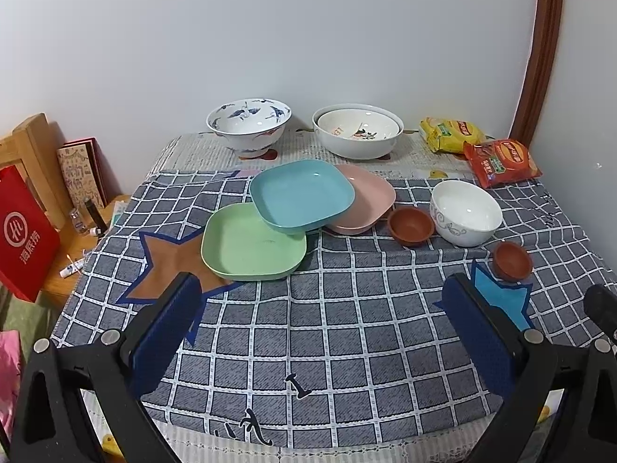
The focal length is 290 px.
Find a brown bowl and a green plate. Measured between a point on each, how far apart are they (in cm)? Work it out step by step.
Brown bowl: pixel (411, 226), depth ≈ 44.2 cm
Green plate: pixel (253, 244), depth ≈ 40.8 cm
Offset across the image ≈ 24.3 cm
Depth offset = 44.2 - 40.8 = 3.4 cm
Distance = √(offset across the image² + depth offset²) = √(24.3² + 3.4²) = 24.5 cm
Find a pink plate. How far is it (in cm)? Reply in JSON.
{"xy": [370, 200], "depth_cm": 49.2}
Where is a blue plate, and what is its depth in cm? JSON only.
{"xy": [302, 197], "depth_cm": 44.7}
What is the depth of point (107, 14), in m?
0.467
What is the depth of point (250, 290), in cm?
35.2
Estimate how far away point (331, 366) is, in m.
0.274
